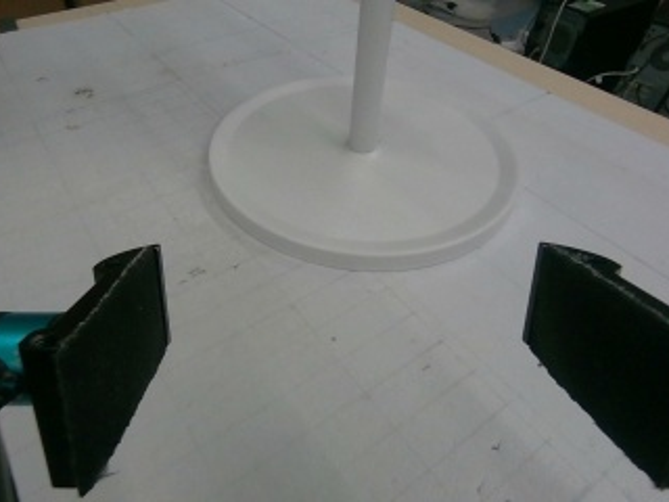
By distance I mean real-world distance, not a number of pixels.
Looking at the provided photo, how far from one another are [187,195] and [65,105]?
164 mm

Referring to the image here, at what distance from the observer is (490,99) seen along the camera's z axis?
0.390 metres

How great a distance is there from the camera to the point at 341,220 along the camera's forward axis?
0.260 meters

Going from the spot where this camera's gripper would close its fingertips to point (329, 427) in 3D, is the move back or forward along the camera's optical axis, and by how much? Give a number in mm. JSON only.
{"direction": "forward", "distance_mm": 76}

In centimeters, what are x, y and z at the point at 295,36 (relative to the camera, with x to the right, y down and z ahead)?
(-4.0, -22.0, 46.2)

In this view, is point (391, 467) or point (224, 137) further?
point (224, 137)

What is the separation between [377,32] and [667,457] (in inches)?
9.37

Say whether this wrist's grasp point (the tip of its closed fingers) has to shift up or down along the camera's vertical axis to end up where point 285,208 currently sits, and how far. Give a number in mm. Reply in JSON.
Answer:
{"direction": "up", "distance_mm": 31}

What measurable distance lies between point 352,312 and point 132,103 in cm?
26.4

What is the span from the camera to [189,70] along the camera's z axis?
1.320ft

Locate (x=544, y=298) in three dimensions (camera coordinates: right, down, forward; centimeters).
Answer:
(4.3, 1.0, 9.7)

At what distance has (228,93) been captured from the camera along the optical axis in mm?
378

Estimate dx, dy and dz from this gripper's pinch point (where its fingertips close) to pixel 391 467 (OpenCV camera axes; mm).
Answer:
(22, 78, 66)

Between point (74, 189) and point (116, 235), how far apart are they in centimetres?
5.8

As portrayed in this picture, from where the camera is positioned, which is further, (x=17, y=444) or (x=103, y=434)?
(x=17, y=444)

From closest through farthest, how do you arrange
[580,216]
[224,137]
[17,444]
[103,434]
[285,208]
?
[103,434] < [17,444] < [285,208] < [580,216] < [224,137]

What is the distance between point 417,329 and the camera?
0.225 m

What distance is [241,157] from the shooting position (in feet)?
0.976

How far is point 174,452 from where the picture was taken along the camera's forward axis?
176mm

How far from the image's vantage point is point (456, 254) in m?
0.258

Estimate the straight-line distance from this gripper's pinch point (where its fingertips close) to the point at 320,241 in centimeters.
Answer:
13.5

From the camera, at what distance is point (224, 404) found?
191 mm

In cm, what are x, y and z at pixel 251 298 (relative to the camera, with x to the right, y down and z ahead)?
(-4.3, 2.4, 23.2)

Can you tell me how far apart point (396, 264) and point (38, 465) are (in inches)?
7.27

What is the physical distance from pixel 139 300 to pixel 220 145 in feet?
0.780

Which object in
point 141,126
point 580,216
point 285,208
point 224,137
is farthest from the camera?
point 141,126
